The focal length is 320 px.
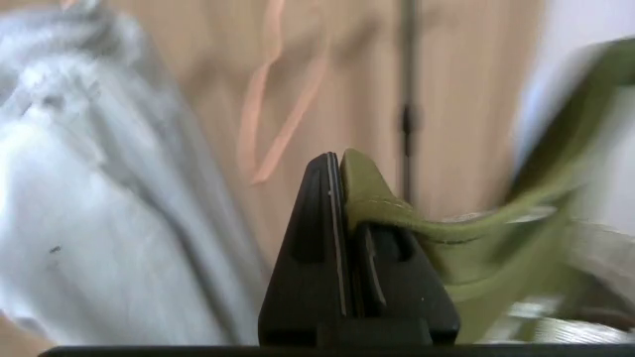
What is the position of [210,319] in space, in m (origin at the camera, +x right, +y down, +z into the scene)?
(-0.088, 0.122, 0.274)

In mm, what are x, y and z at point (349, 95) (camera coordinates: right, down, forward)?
(78, -177, 716)

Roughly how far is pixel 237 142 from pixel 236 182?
0.282 ft

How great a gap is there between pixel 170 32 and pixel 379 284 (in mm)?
551

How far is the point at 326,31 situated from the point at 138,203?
54.0 centimetres

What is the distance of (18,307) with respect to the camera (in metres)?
0.15

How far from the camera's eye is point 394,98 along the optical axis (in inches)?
30.55

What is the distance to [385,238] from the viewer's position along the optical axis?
88 mm

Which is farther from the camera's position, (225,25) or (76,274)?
(225,25)

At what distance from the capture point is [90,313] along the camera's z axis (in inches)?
7.18

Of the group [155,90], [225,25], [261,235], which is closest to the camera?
[155,90]

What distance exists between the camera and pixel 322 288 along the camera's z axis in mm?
75

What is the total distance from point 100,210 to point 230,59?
443mm

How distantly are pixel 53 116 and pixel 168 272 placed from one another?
0.392 ft

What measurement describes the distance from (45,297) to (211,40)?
1.553ft

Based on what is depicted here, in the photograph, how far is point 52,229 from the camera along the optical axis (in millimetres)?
164

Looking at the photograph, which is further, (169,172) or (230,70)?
(230,70)

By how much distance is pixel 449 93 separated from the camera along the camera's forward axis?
857 millimetres

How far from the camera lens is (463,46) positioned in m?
0.81

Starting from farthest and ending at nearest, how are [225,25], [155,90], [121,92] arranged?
[225,25] > [155,90] > [121,92]

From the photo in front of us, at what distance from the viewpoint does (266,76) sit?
61.5cm

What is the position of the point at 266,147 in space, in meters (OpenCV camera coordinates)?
(-0.099, -0.060, 0.671)

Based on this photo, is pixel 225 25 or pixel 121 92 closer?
pixel 121 92
